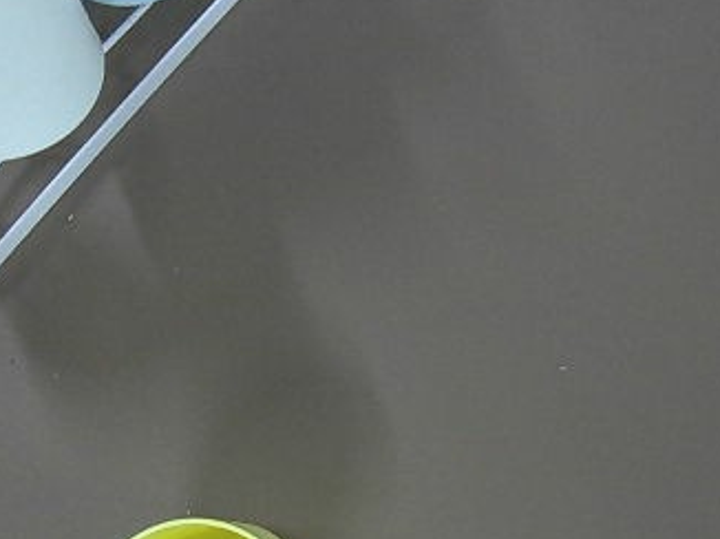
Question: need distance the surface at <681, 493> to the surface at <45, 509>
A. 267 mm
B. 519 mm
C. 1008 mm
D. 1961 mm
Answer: A

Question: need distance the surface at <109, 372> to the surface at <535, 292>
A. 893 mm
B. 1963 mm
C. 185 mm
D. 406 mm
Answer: C

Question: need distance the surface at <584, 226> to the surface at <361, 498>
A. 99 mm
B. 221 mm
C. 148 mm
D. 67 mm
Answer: C

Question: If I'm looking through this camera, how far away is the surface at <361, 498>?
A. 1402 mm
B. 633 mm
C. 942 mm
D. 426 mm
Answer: D

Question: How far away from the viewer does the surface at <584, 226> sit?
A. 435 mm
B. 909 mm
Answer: A

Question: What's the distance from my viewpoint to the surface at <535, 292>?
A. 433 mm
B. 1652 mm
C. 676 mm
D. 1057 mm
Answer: A

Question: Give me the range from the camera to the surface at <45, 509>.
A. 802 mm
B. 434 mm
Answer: B

